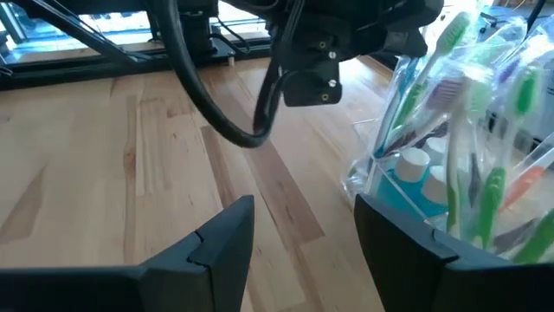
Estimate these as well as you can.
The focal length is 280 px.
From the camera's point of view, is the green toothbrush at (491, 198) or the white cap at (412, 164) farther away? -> the white cap
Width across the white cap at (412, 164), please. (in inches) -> 0.8 inches
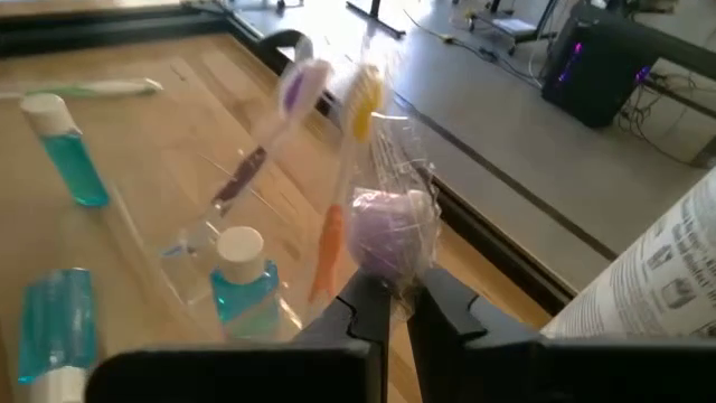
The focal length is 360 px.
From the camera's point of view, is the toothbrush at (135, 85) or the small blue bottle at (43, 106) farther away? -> the toothbrush
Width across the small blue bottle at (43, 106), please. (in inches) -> 1.0 inches
